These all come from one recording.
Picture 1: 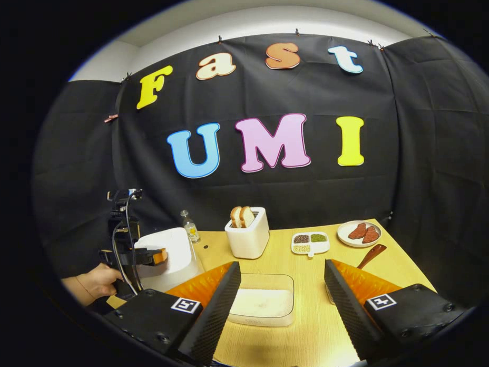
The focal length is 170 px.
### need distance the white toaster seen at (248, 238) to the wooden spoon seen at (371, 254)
42.4 cm

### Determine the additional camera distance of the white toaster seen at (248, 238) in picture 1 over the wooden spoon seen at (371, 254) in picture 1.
32.1 cm

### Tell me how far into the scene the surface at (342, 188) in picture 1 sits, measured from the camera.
80.9 cm

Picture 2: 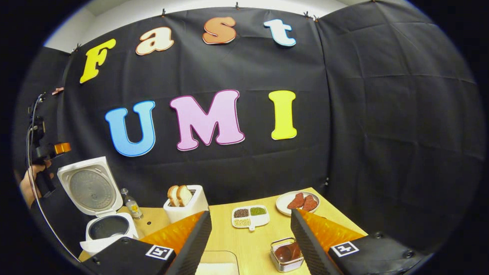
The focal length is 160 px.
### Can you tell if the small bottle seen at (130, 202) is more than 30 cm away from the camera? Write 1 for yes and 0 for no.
1

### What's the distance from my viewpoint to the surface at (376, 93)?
63.5 cm

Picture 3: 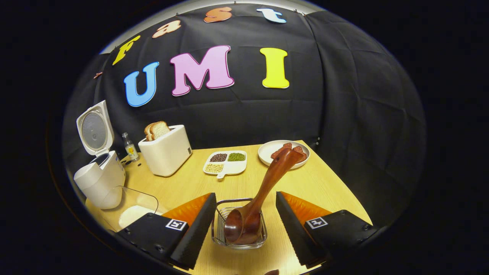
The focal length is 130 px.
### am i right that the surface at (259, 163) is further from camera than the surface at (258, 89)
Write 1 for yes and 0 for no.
0

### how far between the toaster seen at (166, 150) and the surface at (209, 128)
32.0 cm

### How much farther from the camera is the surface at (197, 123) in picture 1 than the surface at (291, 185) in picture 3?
55.0 cm

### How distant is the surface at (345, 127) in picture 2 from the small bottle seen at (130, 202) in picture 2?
129.1 cm

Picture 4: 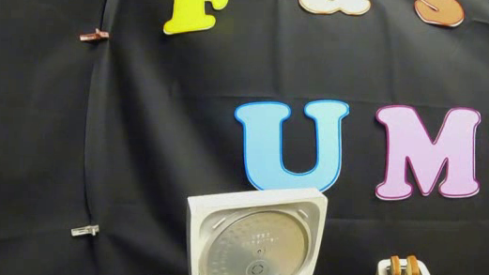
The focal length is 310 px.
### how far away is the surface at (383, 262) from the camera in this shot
64.0 cm

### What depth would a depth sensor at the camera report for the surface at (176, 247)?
86.1 cm

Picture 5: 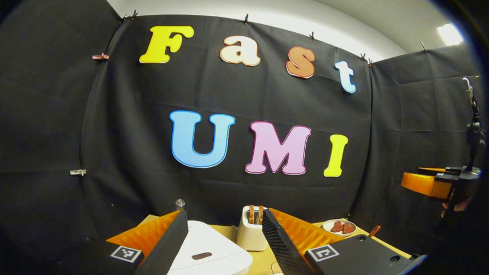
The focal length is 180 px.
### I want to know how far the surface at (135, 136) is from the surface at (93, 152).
28.2 cm

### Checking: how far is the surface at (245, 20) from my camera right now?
92.9 cm

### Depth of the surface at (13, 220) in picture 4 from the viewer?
57.7 cm

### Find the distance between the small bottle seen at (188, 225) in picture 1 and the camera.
78.0 cm

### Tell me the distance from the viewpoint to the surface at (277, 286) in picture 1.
43.1 cm

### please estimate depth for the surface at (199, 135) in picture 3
66.9 cm

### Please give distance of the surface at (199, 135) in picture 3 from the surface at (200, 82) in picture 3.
33.9 cm

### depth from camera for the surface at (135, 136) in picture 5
76.0 cm

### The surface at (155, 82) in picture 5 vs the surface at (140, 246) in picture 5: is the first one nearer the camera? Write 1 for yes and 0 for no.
0

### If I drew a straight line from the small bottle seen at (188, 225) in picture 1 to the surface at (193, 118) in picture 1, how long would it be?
63.4 cm

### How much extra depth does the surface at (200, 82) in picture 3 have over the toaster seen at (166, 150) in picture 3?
17.7 cm

